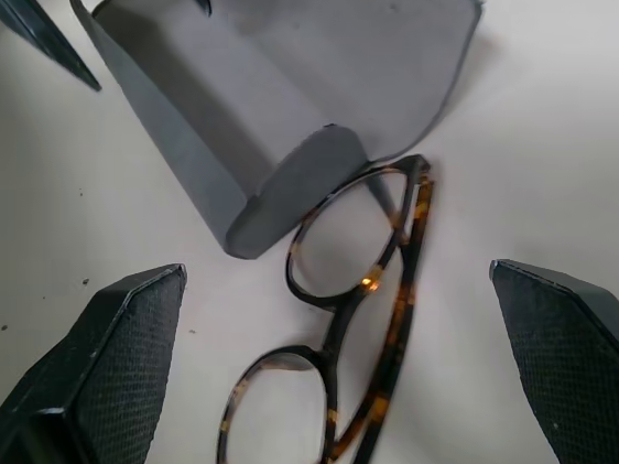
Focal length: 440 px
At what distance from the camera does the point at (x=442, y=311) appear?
13 centimetres.
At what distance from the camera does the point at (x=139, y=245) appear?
17 centimetres.
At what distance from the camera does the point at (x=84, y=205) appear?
18 centimetres.
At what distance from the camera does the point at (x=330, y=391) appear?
13 centimetres.
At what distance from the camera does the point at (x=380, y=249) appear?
14 centimetres.
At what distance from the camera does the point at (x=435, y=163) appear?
15 centimetres.
